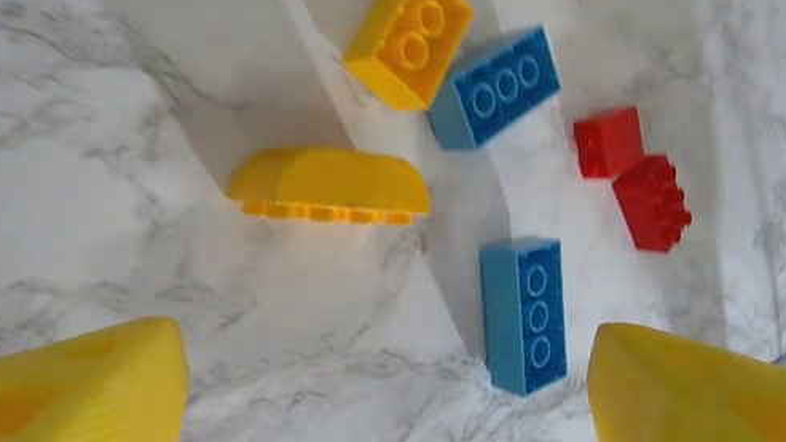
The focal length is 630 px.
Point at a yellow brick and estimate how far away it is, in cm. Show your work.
Position in the image: (412, 35)
Edge pixels: (368, 12), (455, 58)
Size in the image = √((455 - 368)² + (58 - 12)²) = 98 px
Physical size ≈ 3.8 cm
Distance = focal length × physical size / size in the image = 630 × 3.8 / 98 = 24.4 cm
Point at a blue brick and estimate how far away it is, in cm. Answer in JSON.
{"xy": [526, 313], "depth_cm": 27.0}
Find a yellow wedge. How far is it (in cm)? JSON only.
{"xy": [329, 185], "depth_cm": 19.5}
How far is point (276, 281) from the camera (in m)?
0.219
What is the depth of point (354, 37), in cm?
24.0
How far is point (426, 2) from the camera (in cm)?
23.5
